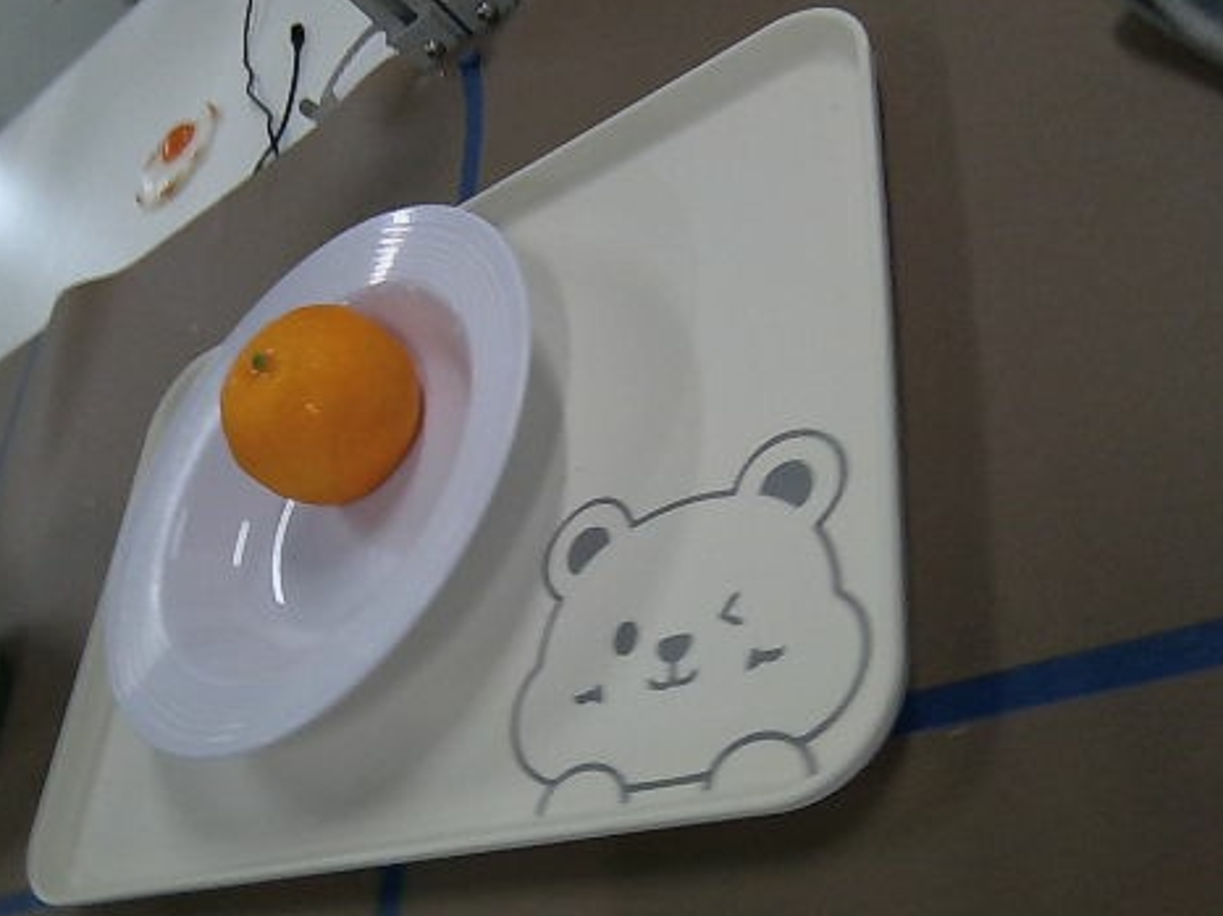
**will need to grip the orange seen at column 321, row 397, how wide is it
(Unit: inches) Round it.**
approx. 3 in

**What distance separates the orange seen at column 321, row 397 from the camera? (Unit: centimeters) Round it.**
approx. 41 cm

